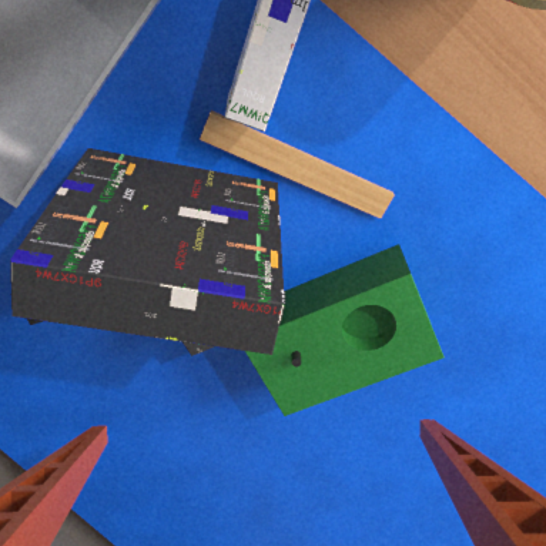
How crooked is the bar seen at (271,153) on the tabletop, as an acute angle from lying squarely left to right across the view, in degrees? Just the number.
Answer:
24
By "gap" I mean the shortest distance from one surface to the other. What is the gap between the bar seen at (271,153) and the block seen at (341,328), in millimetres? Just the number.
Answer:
26
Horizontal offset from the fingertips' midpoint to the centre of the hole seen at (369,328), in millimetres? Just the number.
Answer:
140
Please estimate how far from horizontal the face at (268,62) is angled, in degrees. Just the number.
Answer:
0
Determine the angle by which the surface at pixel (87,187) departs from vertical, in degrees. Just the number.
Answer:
0
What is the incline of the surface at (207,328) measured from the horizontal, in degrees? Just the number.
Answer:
0
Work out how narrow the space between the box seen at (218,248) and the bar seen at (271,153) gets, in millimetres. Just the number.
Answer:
7
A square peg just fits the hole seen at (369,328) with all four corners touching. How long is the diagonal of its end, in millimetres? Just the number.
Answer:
37
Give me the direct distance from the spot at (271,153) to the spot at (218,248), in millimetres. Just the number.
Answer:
108
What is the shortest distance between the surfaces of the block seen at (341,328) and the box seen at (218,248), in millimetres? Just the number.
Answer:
52
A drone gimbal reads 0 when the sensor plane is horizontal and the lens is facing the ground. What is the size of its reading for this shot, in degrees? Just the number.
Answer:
28
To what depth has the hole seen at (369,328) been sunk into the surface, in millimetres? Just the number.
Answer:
15
